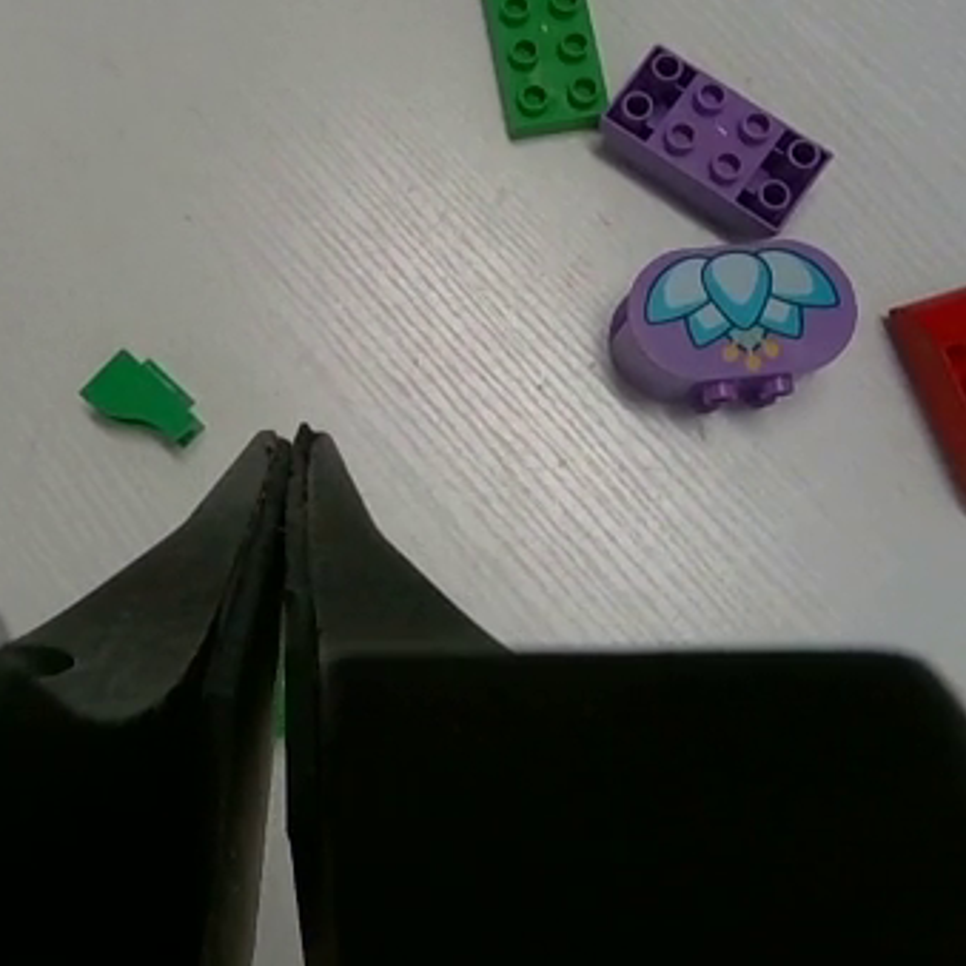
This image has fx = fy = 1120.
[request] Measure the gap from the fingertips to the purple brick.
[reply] 235 mm in a straight line.
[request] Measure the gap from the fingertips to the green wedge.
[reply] 189 mm in a straight line.
